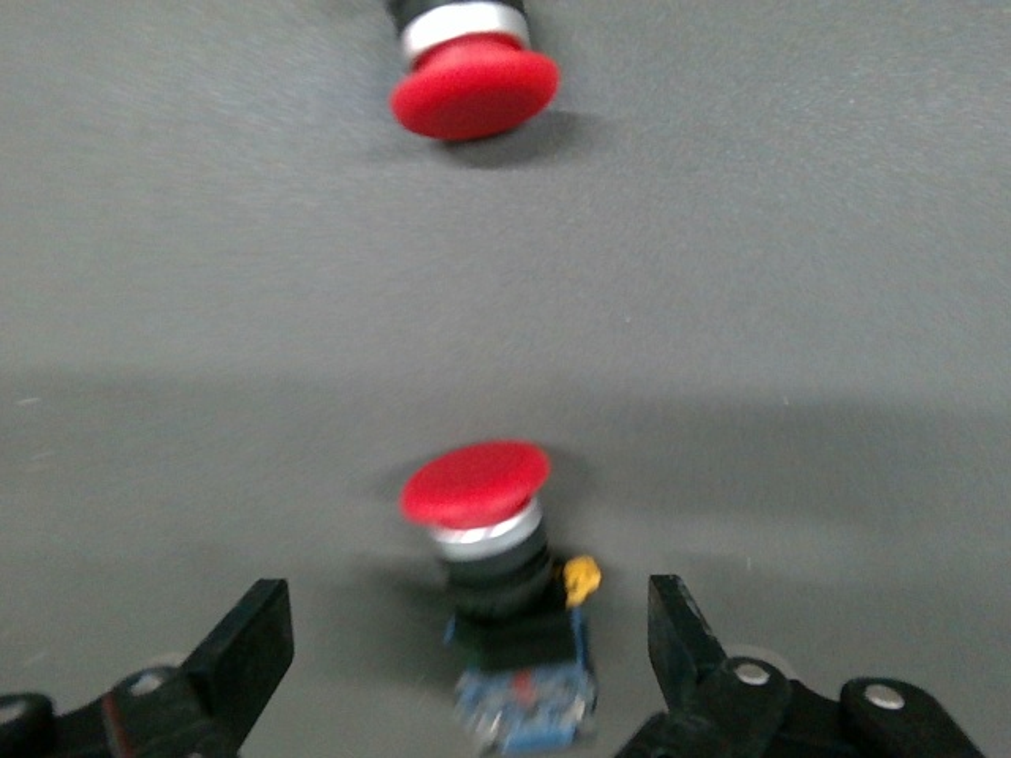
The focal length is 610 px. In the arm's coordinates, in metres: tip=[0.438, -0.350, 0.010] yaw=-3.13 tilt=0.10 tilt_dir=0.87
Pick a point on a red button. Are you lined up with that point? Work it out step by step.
Red button: pixel (490, 592)
Going straight down, the gripper lands at: (472, 617)
Offset right in the picture ≈ 0.006 m
Offset up in the picture ≈ 0.011 m
Picture right, in the arm's axes = (cos(yaw), sin(yaw)) = (cos(-3.13), sin(-3.13)) = (-1.000, -0.012)
Picture up, in the arm's axes = (-sin(yaw), cos(yaw)) = (0.012, -1.000)
Move = offset right × picture right + offset up × picture up = 0.006 × (-1.000, -0.012) + 0.011 × (0.012, -1.000) = (-0.006, -0.011) m
New position = tip + move = (0.438, -0.350) + (-0.006, -0.011) = (0.432, -0.361) m
Length of the move = √((-0.006)² + (-0.011)²) = 0.013 m
Lined up (within 0.02 m)? 0.013 < 0.02, so yes
